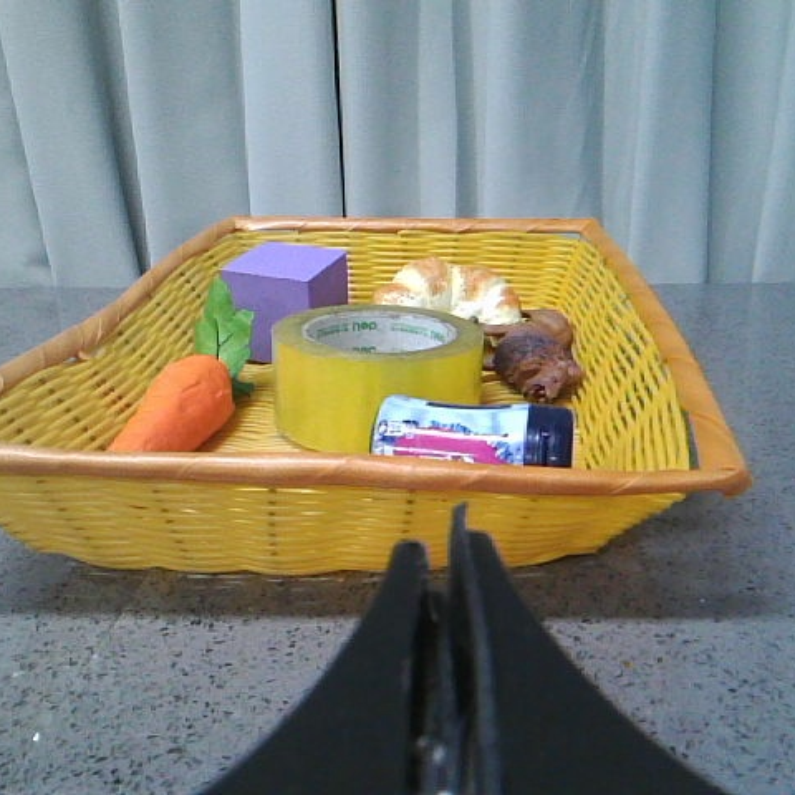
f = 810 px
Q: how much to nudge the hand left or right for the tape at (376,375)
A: 2.9 centimetres to the left, approximately.
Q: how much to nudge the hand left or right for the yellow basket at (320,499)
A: 3.9 centimetres to the left, approximately.
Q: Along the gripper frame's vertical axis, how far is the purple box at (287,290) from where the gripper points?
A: The up/down offset of the purple box at (287,290) from the tool axis, in the gripper's own frame, is 5.1 centimetres down.
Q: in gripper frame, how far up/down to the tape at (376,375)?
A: The TCP, moving up or down in the tool frame to center on the tape at (376,375), needs to go 6.0 centimetres down.
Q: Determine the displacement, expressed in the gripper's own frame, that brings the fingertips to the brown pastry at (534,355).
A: You'd move 5.3 centimetres to the right, 7.7 centimetres down and 33.3 centimetres forward.
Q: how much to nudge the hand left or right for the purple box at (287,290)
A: 9.1 centimetres to the left, approximately.
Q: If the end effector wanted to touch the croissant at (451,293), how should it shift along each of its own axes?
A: Measured from the fingertips in the gripper frame, the croissant at (451,293) lies 0.8 centimetres to the right, 6.0 centimetres down and 40.2 centimetres forward.
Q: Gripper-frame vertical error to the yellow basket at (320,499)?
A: It's 5.9 centimetres down in the gripper's frame.
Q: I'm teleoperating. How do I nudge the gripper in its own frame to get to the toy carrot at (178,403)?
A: In the gripper's frame, the offset from the fingertips to the toy carrot at (178,403) is 12.4 centimetres to the left, 7.6 centimetres down and 25.9 centimetres forward.
